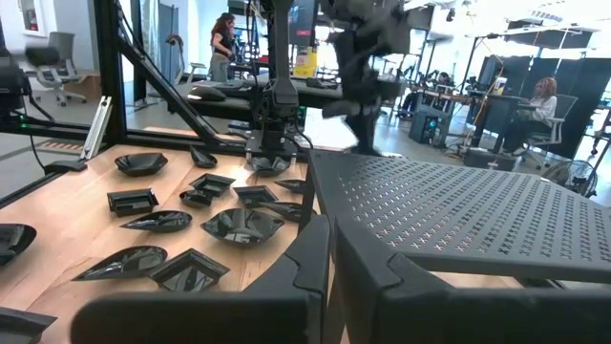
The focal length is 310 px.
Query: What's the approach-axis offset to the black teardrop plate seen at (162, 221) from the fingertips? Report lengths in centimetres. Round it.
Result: 27 centimetres
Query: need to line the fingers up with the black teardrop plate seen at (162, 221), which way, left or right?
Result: left
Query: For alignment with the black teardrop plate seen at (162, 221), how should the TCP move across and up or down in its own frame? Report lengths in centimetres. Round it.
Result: left by 20 centimetres, then down by 15 centimetres
